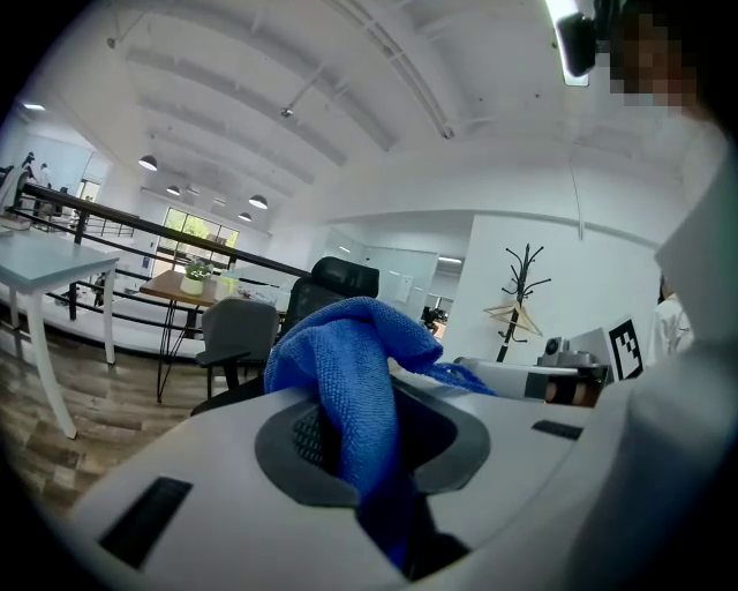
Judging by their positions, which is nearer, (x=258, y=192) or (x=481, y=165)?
(x=481, y=165)

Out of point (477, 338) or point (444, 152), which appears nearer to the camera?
point (477, 338)

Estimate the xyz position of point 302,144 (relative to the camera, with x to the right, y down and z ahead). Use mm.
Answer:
(-1413, -3248, 3001)

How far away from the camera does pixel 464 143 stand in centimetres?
168.1

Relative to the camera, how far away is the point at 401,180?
2.276 m

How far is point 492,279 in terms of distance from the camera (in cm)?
137.1

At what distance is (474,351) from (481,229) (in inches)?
46.59

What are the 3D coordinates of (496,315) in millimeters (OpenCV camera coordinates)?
(1013, 178, 1181)

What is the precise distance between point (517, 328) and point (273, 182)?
21.208ft

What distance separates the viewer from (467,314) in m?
1.476

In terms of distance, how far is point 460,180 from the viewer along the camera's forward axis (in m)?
1.670

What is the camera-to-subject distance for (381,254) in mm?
4889

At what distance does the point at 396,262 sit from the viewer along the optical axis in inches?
177.00

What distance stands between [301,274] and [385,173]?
219.0 centimetres

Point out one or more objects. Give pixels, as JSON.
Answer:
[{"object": "blue cloth", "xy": [345, 371]}]

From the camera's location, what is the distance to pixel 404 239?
4407 millimetres

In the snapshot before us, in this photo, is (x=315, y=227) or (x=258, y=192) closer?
(x=315, y=227)

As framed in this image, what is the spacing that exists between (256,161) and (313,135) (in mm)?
1960
